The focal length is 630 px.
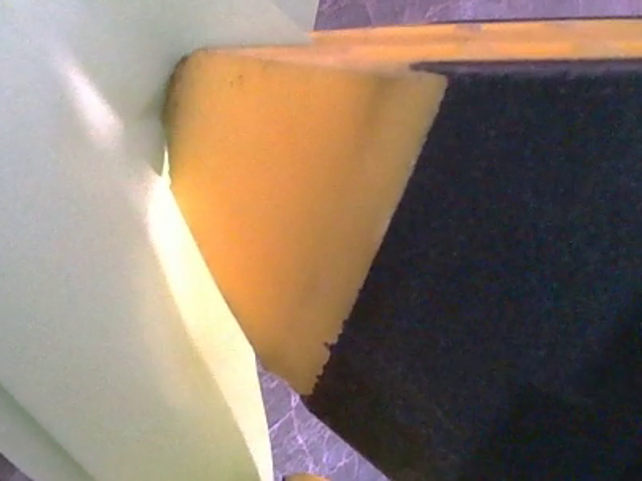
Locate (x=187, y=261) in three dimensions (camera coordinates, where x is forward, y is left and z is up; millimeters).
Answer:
(83, 18, -3)

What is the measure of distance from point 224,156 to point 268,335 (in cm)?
2.0

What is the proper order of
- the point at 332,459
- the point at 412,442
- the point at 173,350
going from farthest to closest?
the point at 332,459, the point at 173,350, the point at 412,442

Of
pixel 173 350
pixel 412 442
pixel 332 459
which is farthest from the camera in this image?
pixel 332 459

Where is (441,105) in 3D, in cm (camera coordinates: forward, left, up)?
(5.0, -0.9, 1.0)

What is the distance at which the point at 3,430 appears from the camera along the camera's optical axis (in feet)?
0.22

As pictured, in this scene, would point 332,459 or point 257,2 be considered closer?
point 257,2

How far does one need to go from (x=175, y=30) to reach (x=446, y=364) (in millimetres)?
49

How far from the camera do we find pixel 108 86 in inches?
2.77

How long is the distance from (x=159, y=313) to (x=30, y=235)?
20 mm

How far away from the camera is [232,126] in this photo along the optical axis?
0.07 m

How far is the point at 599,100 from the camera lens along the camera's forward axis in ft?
0.15

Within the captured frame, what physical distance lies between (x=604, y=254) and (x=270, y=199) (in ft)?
0.10

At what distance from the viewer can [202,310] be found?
86 mm

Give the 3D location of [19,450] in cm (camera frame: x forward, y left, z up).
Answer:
(7.0, 3.6, -2.5)

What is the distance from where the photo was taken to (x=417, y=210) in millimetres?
53

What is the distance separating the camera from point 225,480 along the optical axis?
93mm

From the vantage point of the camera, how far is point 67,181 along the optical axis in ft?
0.23

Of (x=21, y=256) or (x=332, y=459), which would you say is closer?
(x=21, y=256)

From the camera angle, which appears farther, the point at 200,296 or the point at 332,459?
the point at 332,459

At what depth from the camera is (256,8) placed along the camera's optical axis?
8.4 centimetres
